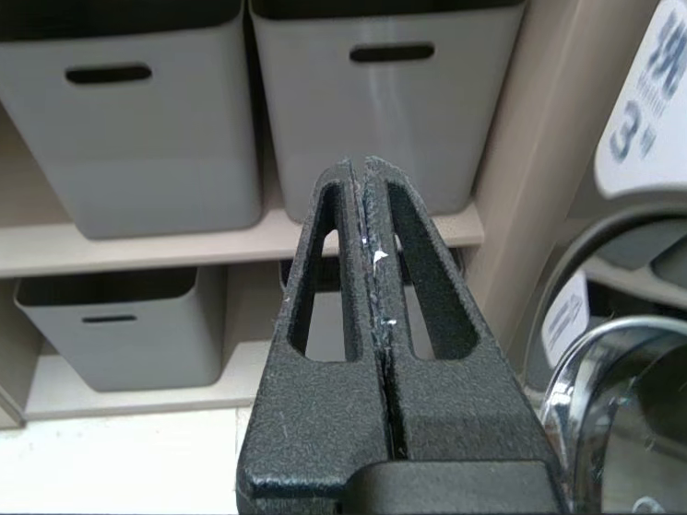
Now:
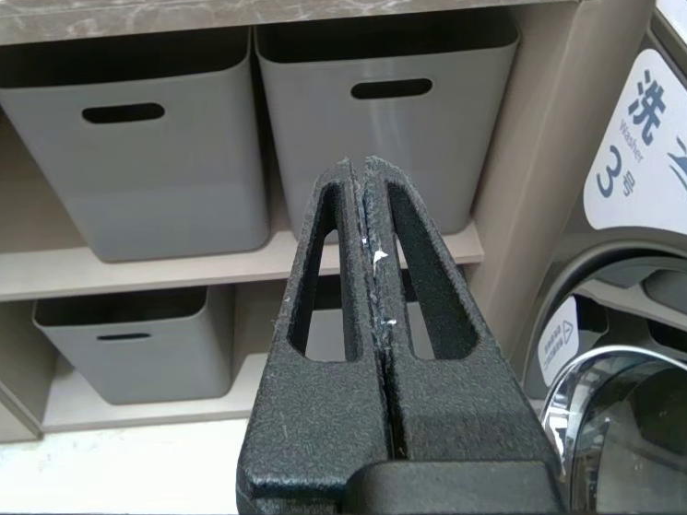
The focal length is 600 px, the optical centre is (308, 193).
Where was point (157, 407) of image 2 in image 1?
[144, 395]
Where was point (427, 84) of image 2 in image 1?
[429, 48]
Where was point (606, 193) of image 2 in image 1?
[621, 155]
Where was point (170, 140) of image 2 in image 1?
[157, 106]
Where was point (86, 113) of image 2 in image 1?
[68, 73]
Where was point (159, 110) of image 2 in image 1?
[147, 71]
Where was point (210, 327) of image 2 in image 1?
[200, 310]
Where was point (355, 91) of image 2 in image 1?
[353, 55]
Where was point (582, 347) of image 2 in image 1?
[592, 323]
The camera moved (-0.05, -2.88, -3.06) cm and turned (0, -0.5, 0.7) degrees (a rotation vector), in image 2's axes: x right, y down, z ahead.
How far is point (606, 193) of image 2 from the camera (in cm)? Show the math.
Same point in image 1: (621, 155)
Lens distortion: small
With the camera's turn undone = (621, 155) rotated by (0, 0.5, -0.7) degrees = (627, 151)
Shift in y = 151 − 193 = -42 px
Pixels from centre = 151 − 193 = -42 px
Depth = (focal length × move down − pixels from centre × move ahead) / shift = (600 × (-2.88) − (-42) × (-3.06)) / (-42) = (-1728 − 128.52) / (-42) = -1856.52 / (-42) = 44.2 cm
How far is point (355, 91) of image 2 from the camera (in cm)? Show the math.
Same point in image 1: (353, 55)
Lens distortion: small
With the camera's turn undone = (353, 55) rotated by (0, 0.5, -0.7) degrees = (357, 54)
Shift in y = 54 − 91 = -37 px
Pixels from centre = 54 − 193 = -139 px
Depth = (focal length × move down − pixels from centre × move ahead) / shift = (600 × (-2.88) − (-139) × (-3.06)) / (-37) = (-1728 − 425.34) / (-37) = -2153.34 / (-37) = 58.2 cm
